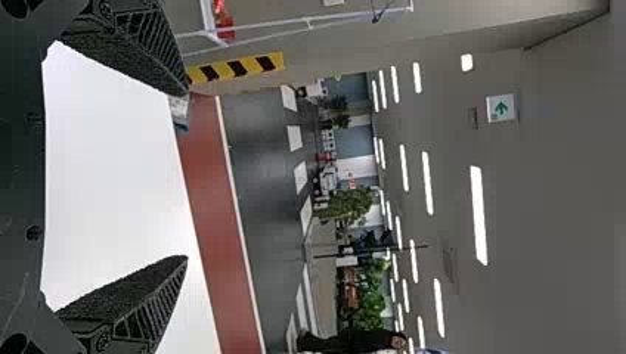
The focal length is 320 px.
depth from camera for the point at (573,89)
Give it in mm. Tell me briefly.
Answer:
The camera is separated from the point at (573,89) by 2164 millimetres.
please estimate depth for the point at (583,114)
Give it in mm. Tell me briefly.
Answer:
The depth of the point at (583,114) is 2096 millimetres.
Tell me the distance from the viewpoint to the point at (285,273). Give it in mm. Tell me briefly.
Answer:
The depth of the point at (285,273) is 4904 millimetres.
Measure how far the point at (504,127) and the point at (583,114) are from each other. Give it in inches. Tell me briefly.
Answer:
The distance separating the point at (504,127) and the point at (583,114) is roughly 42.2 inches.
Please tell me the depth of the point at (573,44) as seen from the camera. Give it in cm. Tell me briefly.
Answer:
The point at (573,44) lies at roughly 211.0 centimetres from the camera.
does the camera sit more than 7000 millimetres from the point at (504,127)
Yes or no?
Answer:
No
